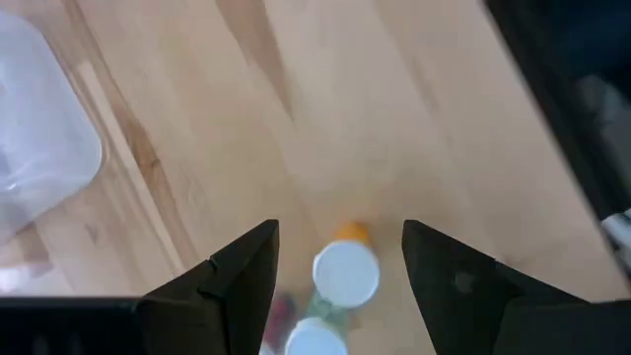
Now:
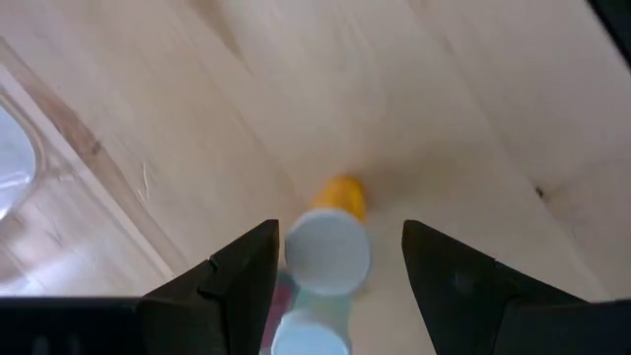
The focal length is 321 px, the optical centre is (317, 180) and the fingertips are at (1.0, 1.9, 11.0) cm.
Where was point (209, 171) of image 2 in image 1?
[246, 198]
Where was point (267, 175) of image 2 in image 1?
[295, 209]
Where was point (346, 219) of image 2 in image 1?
[359, 248]
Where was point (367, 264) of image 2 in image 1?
[374, 286]
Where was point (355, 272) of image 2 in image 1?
[365, 289]
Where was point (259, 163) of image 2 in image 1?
[290, 199]
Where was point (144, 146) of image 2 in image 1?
[196, 169]
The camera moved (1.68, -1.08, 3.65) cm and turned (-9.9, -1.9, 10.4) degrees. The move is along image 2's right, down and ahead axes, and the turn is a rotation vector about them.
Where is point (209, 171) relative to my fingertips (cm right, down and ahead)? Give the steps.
Match in image 1: (246, 198)
Lens distortion: small
Without the rotation = (246, 198) rotated by (9.9, 1.9, -10.4) degrees = (256, 154)
Shift in x = 256 - 209 = 47 px
Pixels from centre = 256 - 317 = -61 px
Depth = (focal length * move right - pixels from centre * move ahead) / shift = (321 * 1.68 - (-61) * 3.65) / 47 = (539.28 - (-222.65)) / 47 = 761.93 / 47 = 16.2 cm
Right of the camera = (x - centre x) * depth / focal length = (209 - 317) * 16.2 / 321 = -5.5 cm
Down from the camera = (y - centre y) * depth / focal length = (171 - 180) * 16.2 / 321 = -0.5 cm
From the fingertips = (right, down, depth) - fingertips = (-5.5, -0.5, 16.2) - (1.0, 1.9, 11.0) = (-6.5, -2.4, 5.2) cm
Is that point where the fingertips would close? no
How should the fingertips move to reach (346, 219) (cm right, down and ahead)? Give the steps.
Match in image 1: (359, 248)
Lens distortion: small
Without the rotation = (359, 248) rotated by (9.9, 1.9, -10.4) degrees = (375, 183)
Shift in y = 183 - 219 = -36 px
Pixels from centre = 183 - 180 = 3 px
Depth = (focal length * move down - pixels from centre * move ahead) / shift = (321 * (-1.08) - 3 * 3.65) / (-36) = (-346.68 - 10.95) / (-36) = -357.63 / (-36) = 9.9 cm
Right of the camera = (x - centre x) * depth / focal length = (346 - 317) * 9.9 / 321 = 0.9 cm
Down from the camera = (y - centre y) * depth / focal length = (219 - 180) * 9.9 / 321 = 1.2 cm
From the fingertips = (right, down, depth) - fingertips = (0.9, 1.2, 9.9) - (1.0, 1.9, 11.0) = (-0.1, -0.7, -1.1) cm
Is that point where the fingertips would close? yes
